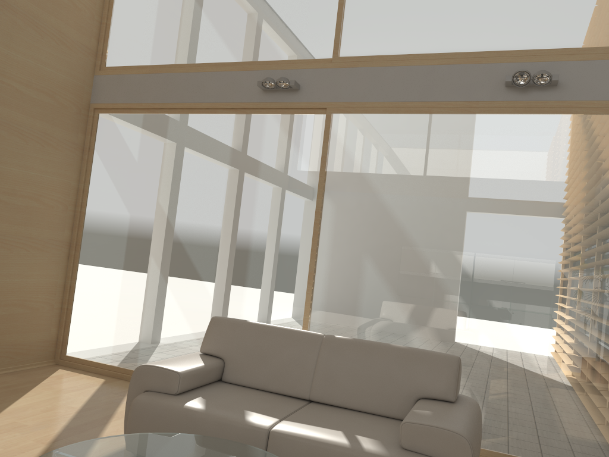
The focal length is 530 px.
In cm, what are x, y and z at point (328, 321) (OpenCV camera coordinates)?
(20, 77, 437)

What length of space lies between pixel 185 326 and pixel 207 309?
284mm

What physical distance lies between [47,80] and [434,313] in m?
4.11

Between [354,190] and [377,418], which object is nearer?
[377,418]

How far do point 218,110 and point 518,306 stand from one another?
123 inches

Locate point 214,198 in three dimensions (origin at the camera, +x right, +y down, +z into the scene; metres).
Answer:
(-0.84, -0.28, 4.90)

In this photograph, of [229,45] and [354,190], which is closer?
[354,190]

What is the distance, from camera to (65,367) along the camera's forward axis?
526 cm

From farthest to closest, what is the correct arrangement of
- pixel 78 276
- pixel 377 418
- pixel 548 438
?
pixel 78 276 → pixel 548 438 → pixel 377 418

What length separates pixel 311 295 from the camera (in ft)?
14.6

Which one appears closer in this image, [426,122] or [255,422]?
[255,422]

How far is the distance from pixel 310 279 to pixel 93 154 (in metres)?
2.74

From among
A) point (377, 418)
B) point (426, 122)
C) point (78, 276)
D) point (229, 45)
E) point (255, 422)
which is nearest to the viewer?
point (255, 422)

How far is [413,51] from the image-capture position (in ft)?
14.2

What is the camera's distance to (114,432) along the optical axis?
3.63m

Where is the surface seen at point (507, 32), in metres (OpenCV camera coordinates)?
(1.57, -1.52, 4.08)

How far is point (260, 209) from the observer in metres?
4.71

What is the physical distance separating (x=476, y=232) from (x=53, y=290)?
4.05 m

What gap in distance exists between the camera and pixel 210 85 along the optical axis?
16.4ft

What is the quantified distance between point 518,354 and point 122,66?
459 cm

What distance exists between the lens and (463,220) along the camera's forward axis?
406 centimetres

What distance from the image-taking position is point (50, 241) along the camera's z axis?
5.18 metres

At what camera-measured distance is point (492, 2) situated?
13.6ft
